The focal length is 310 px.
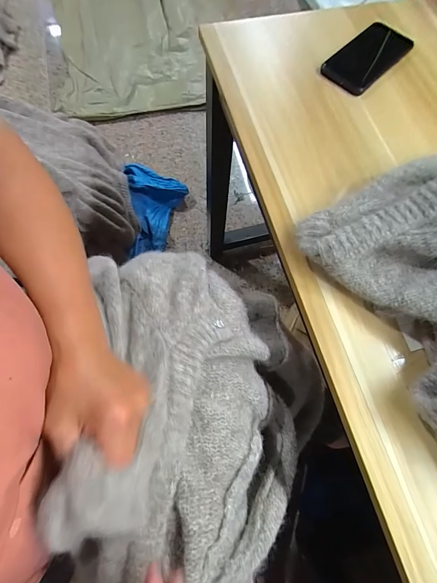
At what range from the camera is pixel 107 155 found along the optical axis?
99.1 cm

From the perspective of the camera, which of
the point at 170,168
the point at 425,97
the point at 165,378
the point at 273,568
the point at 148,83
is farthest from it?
the point at 148,83

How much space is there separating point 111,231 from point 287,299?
0.630m

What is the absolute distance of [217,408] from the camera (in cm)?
32.7

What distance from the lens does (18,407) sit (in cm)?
19.6

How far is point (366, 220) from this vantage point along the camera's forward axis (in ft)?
1.088

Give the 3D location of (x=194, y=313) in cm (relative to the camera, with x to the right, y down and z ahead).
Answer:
(-2.8, 2.6, 36.7)

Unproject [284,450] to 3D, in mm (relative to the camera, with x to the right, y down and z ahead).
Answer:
(84, 204, 392)

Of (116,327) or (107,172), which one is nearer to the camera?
(116,327)

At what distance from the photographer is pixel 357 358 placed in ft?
1.097

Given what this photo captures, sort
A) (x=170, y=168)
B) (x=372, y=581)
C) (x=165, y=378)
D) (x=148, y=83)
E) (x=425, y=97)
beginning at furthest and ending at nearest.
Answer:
(x=148, y=83), (x=170, y=168), (x=372, y=581), (x=425, y=97), (x=165, y=378)

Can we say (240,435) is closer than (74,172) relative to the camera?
Yes

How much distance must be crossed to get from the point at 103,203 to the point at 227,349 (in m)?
0.668

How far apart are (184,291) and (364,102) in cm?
39.9

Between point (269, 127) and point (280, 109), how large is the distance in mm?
32

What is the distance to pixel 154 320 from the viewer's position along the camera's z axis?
1.164 feet

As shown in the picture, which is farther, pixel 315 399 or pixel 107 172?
pixel 107 172

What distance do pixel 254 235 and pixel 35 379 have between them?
94.2cm

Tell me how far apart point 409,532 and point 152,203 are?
43.88 inches

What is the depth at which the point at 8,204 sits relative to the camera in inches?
9.52

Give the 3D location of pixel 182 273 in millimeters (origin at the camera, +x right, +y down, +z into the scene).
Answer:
(-49, -25, 419)

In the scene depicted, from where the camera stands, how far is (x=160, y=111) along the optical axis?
4.357 feet

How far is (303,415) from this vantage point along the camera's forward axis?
1.642 ft
